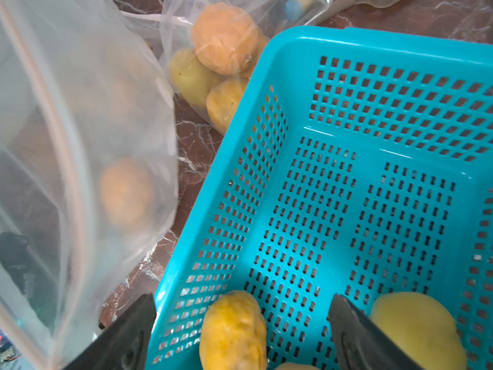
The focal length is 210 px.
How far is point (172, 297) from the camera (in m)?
0.165
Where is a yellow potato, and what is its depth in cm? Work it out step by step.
Pixel: (233, 332)
Edges: (201, 330), (266, 330)
Size in the image = 266 - 201 = 65 px
Physical size ≈ 6.1 cm
Depth = focal length × physical size / size in the image = 210 × 6.1 / 65 = 19.7 cm
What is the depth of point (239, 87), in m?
0.233
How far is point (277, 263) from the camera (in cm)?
24.5
